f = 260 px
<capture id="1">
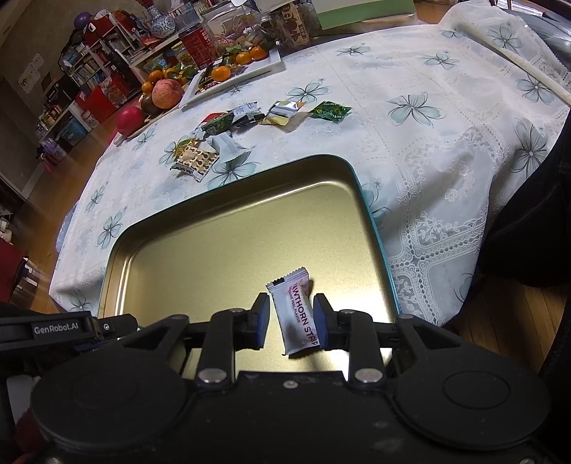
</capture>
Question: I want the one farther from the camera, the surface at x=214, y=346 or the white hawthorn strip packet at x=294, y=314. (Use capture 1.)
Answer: white hawthorn strip packet at x=294, y=314

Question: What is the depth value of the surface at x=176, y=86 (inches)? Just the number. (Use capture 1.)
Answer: 21.4

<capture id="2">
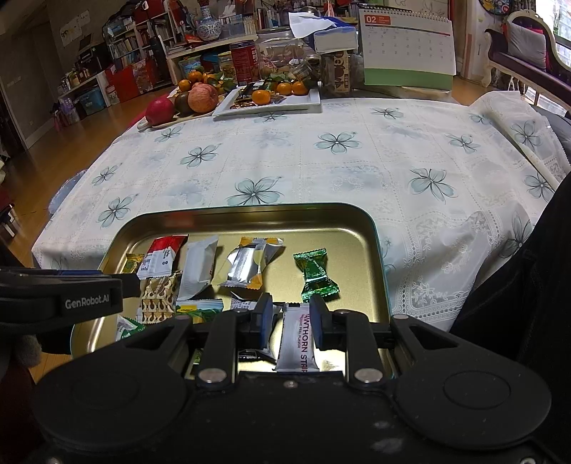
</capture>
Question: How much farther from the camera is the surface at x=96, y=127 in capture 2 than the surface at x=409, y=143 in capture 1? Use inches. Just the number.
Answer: 67.4

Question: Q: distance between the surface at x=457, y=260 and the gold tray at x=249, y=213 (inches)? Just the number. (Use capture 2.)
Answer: 9.6

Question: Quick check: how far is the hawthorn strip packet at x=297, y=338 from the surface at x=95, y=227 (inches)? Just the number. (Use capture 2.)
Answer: 15.3

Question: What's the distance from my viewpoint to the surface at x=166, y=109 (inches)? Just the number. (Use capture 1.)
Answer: 23.2

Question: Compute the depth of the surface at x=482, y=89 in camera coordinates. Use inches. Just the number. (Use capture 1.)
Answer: 10.1

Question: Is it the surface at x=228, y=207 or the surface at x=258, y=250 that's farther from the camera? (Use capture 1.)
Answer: surface at x=228, y=207

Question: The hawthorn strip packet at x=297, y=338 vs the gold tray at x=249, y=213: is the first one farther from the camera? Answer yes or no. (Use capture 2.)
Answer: no

